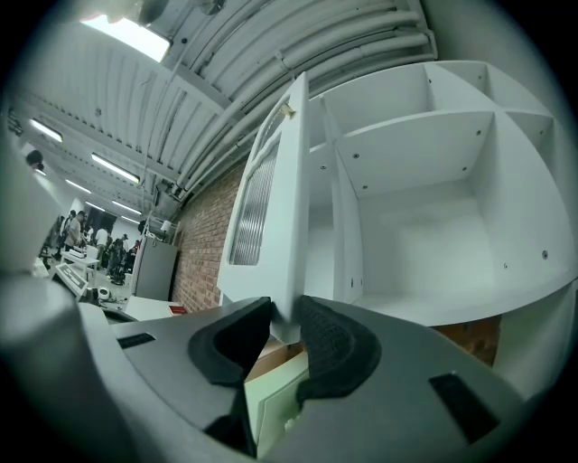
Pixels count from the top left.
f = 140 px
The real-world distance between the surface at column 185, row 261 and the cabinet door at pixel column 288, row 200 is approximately one hundred ninety-eight centimetres.
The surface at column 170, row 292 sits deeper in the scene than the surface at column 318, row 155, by one hundred thirty-one centimetres.
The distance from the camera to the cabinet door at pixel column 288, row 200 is thirteen centimetres.
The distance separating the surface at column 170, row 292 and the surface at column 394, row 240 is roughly two hundred sixty-two centimetres.
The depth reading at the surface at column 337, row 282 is sixteen centimetres.
